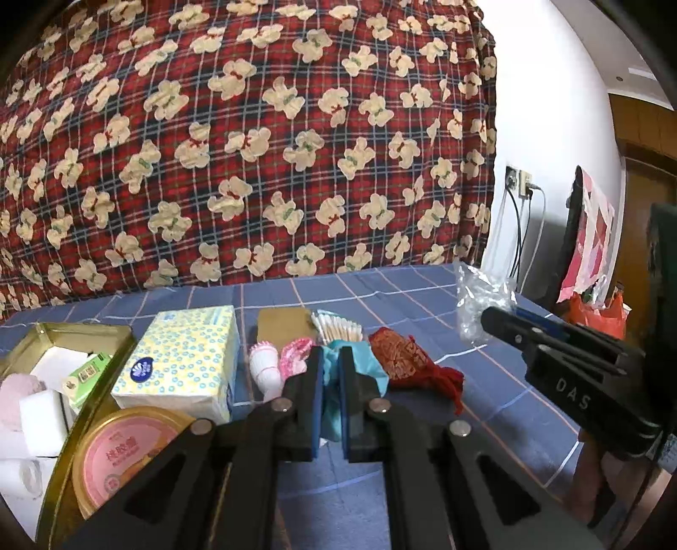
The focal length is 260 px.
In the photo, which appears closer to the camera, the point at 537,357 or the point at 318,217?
the point at 537,357

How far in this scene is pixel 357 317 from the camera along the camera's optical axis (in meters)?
0.358

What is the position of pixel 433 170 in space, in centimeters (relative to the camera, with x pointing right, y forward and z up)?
(22.8, 50.3, 26.6)

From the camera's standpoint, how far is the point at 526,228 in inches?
26.03

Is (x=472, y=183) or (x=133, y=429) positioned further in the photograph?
(x=472, y=183)

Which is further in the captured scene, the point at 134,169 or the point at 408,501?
the point at 134,169

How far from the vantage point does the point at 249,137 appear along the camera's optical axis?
1.143 ft

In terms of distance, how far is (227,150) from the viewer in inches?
13.52

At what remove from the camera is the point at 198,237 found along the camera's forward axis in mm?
389

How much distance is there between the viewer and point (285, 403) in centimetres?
7.8

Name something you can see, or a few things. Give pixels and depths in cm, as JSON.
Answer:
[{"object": "red tasselled pouch", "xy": [402, 360], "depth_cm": 22.5}, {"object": "soft turquoise cloth", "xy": [369, 367], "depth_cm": 13.1}]

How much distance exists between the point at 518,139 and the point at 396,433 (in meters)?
0.922

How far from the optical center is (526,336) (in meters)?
0.117

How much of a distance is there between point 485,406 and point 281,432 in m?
0.218

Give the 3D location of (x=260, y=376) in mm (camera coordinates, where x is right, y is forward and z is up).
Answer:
(-52, 178, -64)

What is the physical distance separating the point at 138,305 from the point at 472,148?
2.521ft

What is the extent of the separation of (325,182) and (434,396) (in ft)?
1.264

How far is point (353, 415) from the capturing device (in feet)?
0.242
